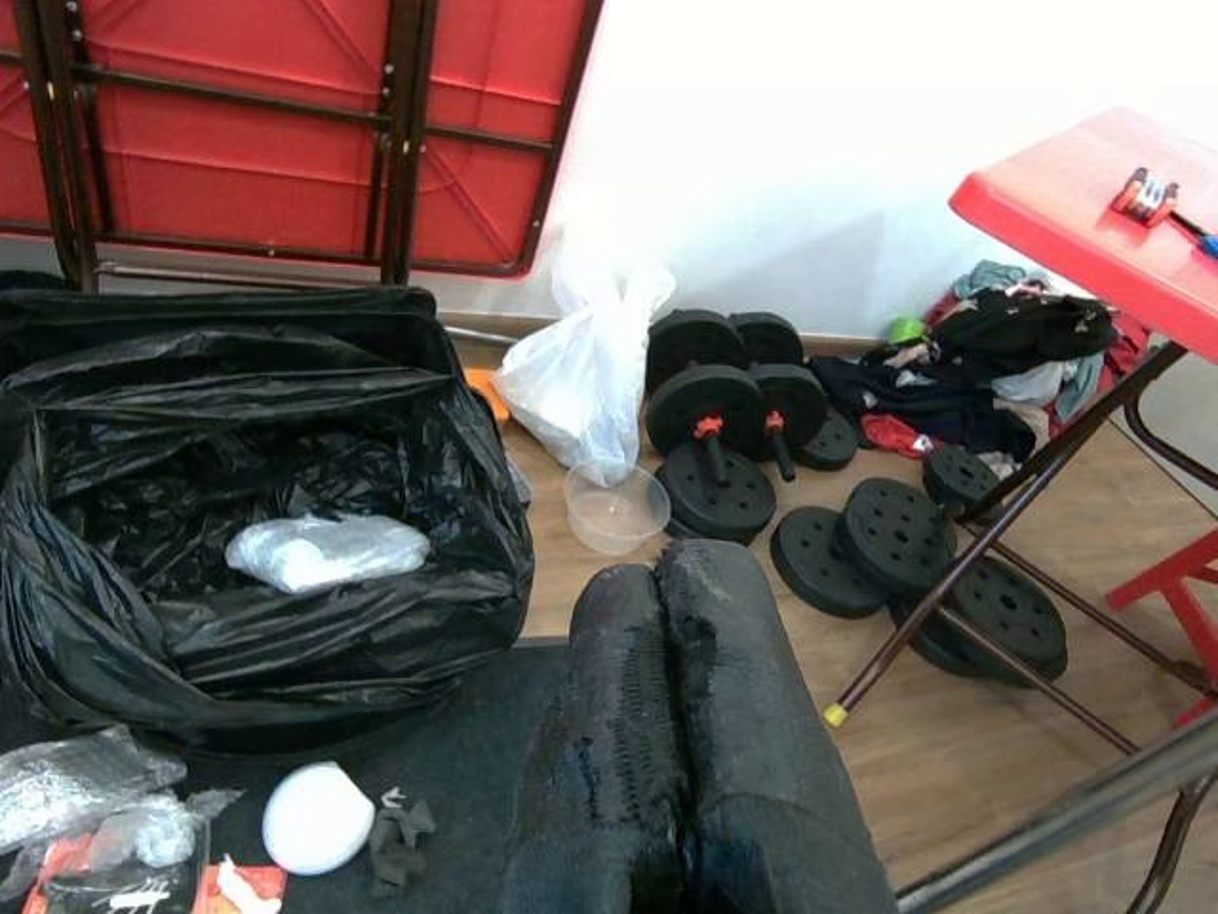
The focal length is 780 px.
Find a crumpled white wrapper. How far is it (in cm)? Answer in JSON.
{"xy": [324, 551], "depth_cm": 81.9}
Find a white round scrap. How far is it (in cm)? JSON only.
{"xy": [316, 814], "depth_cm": 76.2}
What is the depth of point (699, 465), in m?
1.298
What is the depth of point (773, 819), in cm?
6.4
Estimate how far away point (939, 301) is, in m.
1.802
